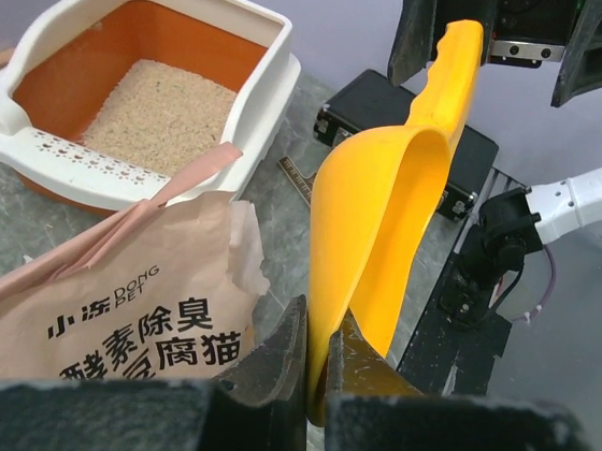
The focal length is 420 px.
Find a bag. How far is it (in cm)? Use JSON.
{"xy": [148, 295], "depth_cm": 25.5}
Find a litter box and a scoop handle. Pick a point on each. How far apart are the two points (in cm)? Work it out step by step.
Litter box: at (72, 56), depth ≈ 52.3 cm
Scoop handle: at (441, 106), depth ≈ 18.2 cm
Gap across the image ≈ 42.7 cm
Depth gap = 52.3 - 18.2 = 34.1 cm
Straight-line distance = √(gap across the image² + depth gap²) = √(42.7² + 34.1²) = 54.6 cm
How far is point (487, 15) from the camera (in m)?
0.27
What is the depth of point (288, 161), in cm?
67.3
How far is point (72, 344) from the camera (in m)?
0.22
